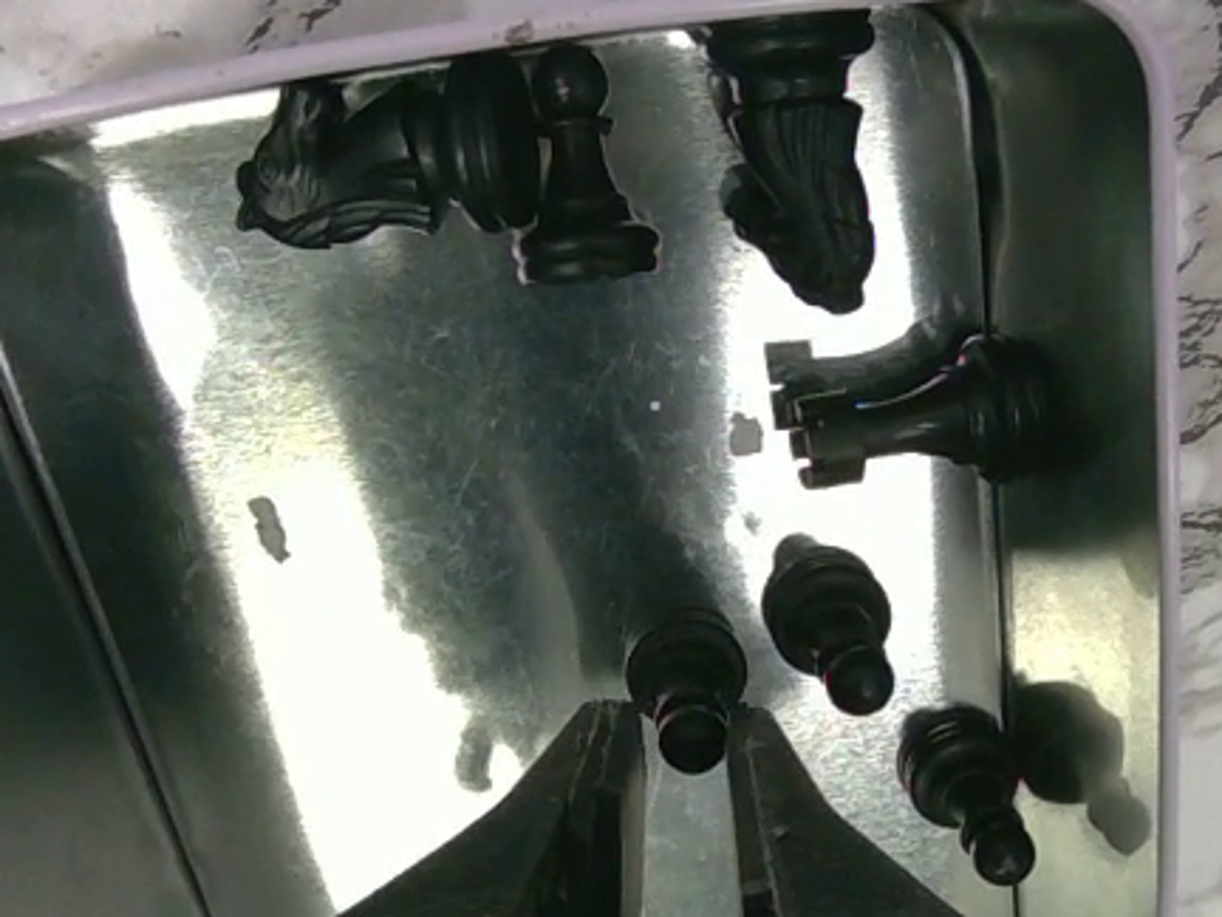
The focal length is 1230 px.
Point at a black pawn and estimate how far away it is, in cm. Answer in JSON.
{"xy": [821, 601], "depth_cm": 15.7}
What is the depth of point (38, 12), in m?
0.126
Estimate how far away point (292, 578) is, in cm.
15.1
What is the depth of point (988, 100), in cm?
14.0
